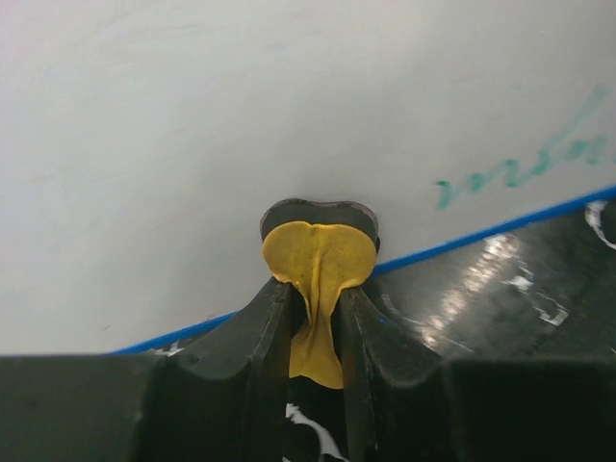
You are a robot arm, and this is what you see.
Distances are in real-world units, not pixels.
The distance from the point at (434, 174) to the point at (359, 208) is 5.0 cm.
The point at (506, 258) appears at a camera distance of 16.3 cm.
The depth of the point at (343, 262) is 12.5 cm.
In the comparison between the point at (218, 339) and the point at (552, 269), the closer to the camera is the point at (218, 339).
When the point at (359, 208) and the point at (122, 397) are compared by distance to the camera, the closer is the point at (122, 397).
